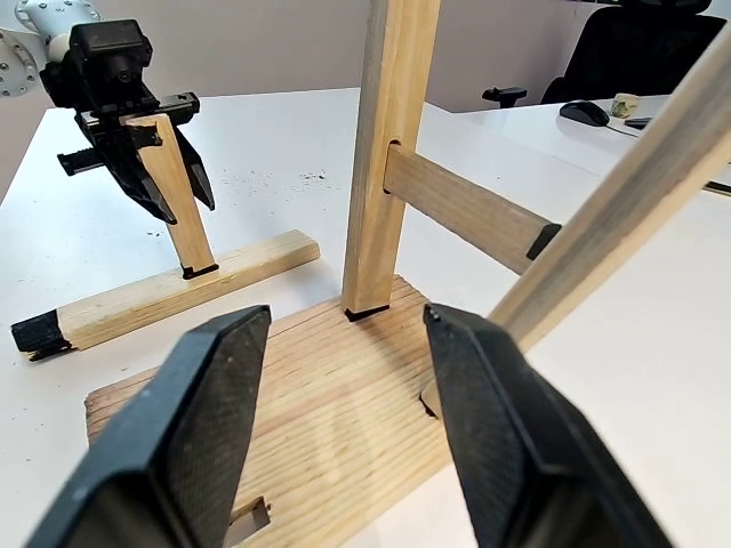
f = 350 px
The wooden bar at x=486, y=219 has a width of 2.4 centimetres.
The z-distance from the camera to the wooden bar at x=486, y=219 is 16.1 centimetres.
